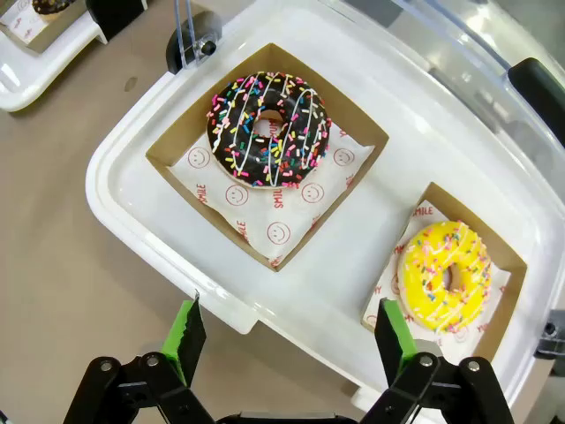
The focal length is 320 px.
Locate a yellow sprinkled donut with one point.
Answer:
(443,275)

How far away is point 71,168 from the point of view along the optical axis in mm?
239

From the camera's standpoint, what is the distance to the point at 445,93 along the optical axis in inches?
11.11

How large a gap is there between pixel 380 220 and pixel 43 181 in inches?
11.98

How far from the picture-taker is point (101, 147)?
8.62 inches

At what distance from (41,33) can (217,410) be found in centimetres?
40.5

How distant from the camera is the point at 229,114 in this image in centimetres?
22.0

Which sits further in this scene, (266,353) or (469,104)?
(469,104)

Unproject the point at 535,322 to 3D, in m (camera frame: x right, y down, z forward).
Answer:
(0.270, 0.111, 0.253)

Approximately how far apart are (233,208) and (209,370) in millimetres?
130

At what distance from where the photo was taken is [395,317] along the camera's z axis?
0.385 ft

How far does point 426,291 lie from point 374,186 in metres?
0.10

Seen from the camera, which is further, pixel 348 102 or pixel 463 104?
pixel 463 104

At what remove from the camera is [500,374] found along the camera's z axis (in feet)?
0.82

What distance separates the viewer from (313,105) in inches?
9.01

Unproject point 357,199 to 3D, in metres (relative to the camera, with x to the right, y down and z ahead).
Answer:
(0.063, -0.016, 0.263)

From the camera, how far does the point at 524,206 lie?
29.4 cm

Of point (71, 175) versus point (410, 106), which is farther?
point (410, 106)
